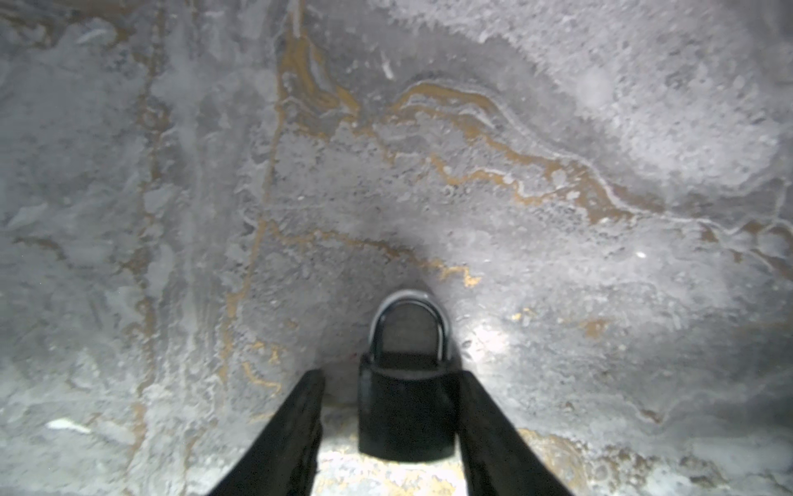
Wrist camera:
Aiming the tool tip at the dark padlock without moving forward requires 0.6 centimeters right and 1.1 centimeters up.
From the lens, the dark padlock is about 8.5 centimeters away.
